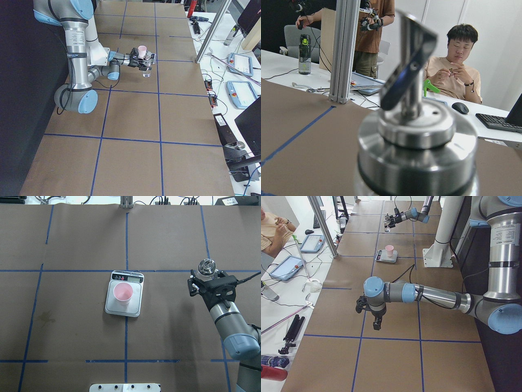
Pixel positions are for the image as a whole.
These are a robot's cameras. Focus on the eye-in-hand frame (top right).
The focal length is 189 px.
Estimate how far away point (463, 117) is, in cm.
102.8
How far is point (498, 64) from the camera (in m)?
2.325
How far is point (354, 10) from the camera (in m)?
0.545
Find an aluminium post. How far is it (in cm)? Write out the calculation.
Pixel: (344, 48)
Edges: (333, 50), (354, 52)
Size in the image = √((354 − 333)² + (52 − 50)²) = 21 px
Physical size ≈ 6.4 cm
Depth = focal length × physical size / size in the image = 189 × 6.4 / 21 = 57.6 cm
